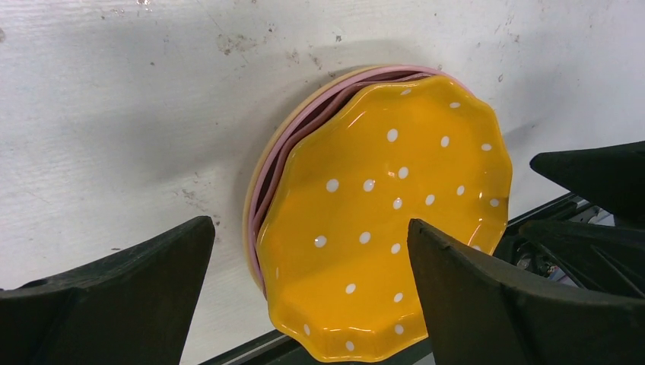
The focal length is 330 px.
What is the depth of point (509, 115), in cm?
32.1
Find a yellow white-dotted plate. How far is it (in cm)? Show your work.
Pixel: (404, 160)
Edges: (288, 334), (473, 96)
Apparent span = sqrt((473 - 288)**2 + (334 - 96)**2) = 301 px
Physical span ~ 18.5 cm
Distance = focal length * physical span / apparent span = 330 * 18.5 / 301 = 20.3 cm
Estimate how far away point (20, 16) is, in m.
0.14
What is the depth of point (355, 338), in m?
0.23
